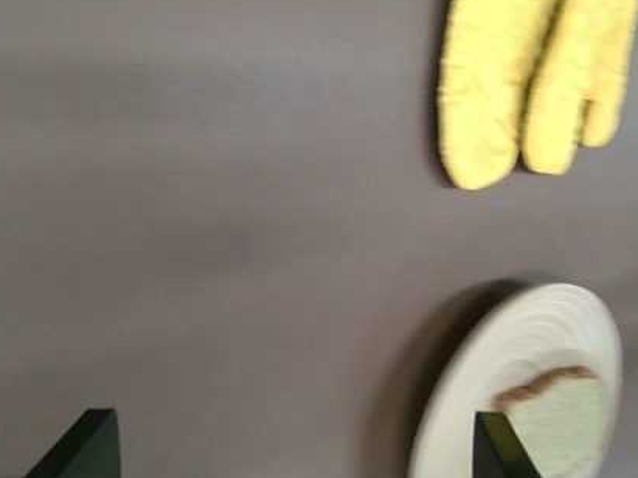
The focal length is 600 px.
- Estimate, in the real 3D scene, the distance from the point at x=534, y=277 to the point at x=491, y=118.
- Best guess: 188 millimeters.
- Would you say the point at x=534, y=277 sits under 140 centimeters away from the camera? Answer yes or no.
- Yes.
